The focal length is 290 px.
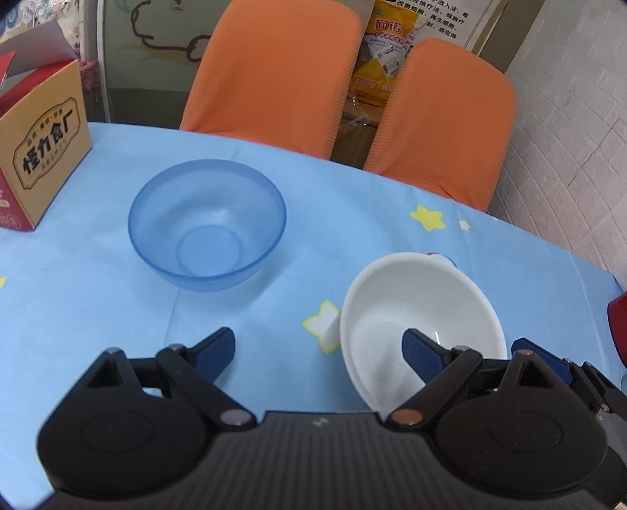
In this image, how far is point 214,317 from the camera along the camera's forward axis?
17.2 centimetres

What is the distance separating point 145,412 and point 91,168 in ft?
0.90

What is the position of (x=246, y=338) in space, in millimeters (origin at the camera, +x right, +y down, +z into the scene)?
(-47, 48, 171)

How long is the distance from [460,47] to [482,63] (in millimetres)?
72

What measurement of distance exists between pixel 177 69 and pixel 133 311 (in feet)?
4.40

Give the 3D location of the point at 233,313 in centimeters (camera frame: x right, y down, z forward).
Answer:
(-5.7, 3.3, 17.8)

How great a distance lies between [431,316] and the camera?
0.20m

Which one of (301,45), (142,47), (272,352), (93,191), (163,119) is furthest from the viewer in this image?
(163,119)

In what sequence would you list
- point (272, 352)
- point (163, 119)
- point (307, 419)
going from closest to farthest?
point (307, 419) < point (272, 352) < point (163, 119)

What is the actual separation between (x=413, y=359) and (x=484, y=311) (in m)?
0.08

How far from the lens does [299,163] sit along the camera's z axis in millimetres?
278

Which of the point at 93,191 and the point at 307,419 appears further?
the point at 93,191

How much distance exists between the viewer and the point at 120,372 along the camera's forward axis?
2.75 inches

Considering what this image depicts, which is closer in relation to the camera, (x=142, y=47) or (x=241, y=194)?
(x=241, y=194)

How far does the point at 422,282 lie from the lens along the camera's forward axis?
188 mm

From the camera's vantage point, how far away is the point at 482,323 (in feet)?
0.57

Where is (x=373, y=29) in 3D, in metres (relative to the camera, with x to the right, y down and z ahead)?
(0.167, -0.777, 0.743)

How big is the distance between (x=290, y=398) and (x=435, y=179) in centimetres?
71.5

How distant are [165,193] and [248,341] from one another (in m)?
0.12

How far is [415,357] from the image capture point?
0.422 ft

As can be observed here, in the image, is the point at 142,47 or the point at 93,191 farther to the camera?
the point at 142,47

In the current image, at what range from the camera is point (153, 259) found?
6.06 inches

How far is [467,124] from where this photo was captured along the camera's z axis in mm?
629
